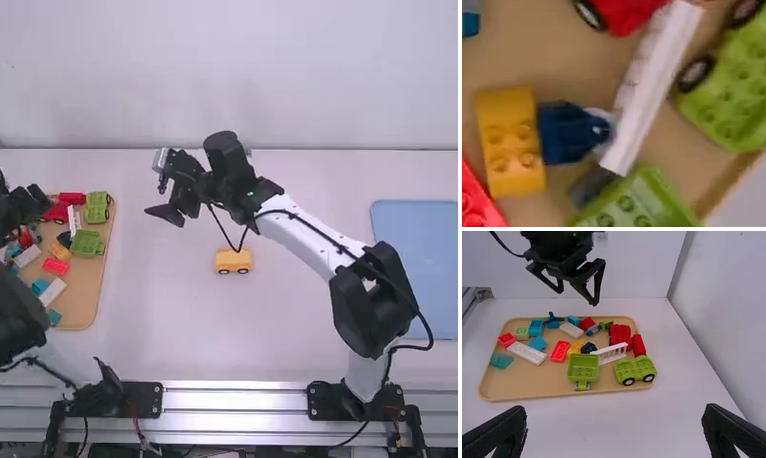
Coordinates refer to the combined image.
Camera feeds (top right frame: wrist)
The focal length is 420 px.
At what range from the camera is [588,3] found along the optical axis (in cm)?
23.2

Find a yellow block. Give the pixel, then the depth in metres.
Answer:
(510,141), 0.232 metres

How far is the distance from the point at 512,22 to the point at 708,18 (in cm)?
12.2

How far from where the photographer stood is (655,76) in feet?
0.751

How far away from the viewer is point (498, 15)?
0.239 metres

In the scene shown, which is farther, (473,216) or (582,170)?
(582,170)

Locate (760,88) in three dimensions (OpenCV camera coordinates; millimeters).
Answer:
(85, -14, 260)

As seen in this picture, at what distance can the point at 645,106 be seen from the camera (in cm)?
22.8

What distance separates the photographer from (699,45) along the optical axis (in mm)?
274

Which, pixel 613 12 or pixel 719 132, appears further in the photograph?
pixel 719 132

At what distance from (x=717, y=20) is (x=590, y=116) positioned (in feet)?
0.352

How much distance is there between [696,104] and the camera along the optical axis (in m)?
0.257

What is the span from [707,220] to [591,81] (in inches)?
4.75

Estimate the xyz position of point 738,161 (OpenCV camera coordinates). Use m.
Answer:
(0.081, 0.032, 0.291)

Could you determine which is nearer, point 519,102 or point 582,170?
point 519,102

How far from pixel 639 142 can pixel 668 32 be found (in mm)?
60

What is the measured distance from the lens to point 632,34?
0.861 feet

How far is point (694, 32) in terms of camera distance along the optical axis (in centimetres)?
27.2
